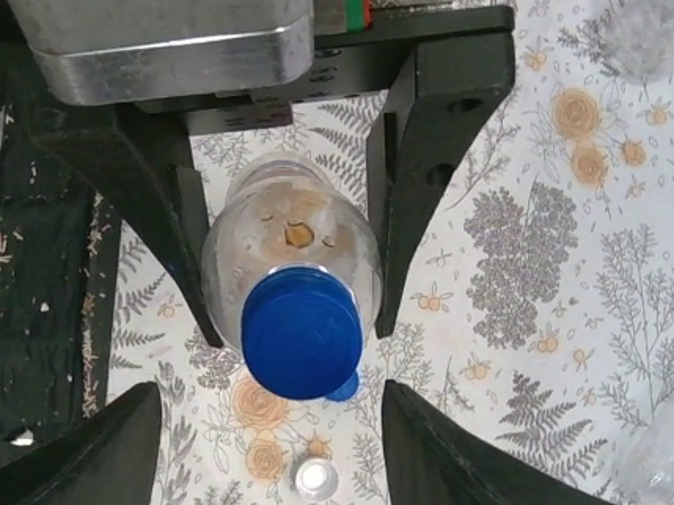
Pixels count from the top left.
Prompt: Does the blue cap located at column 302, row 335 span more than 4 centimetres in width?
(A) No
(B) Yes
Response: (A)

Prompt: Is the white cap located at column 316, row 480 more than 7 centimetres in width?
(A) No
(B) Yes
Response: (A)

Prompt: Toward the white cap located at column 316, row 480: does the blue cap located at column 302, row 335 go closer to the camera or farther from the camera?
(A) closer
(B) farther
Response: (B)

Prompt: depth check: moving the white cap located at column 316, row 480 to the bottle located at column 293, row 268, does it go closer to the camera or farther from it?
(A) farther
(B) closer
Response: (B)

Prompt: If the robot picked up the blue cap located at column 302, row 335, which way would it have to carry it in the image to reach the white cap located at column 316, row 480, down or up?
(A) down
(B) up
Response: (A)

